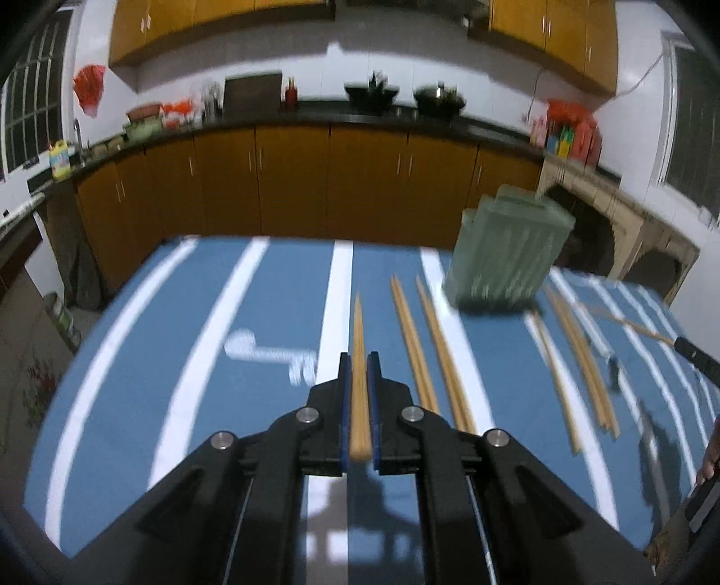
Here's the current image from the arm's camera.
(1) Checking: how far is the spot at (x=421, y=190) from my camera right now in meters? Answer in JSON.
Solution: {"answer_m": 1.37}
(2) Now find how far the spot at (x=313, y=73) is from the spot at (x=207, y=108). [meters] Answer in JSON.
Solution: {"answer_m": 0.78}
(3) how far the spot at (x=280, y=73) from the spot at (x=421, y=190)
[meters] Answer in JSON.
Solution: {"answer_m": 1.25}
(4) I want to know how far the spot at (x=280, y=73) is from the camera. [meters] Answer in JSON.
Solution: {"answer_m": 1.34}
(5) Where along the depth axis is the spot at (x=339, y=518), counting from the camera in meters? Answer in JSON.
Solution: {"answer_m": 0.15}
